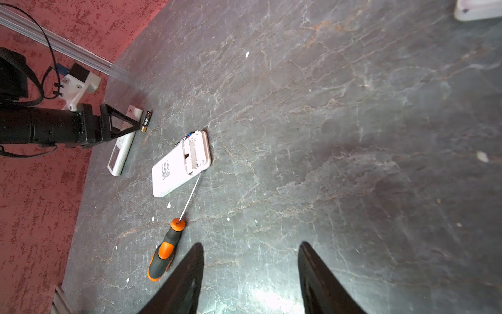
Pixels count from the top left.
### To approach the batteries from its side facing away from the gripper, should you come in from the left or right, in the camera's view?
Left.

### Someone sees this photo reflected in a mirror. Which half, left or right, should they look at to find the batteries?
Right.

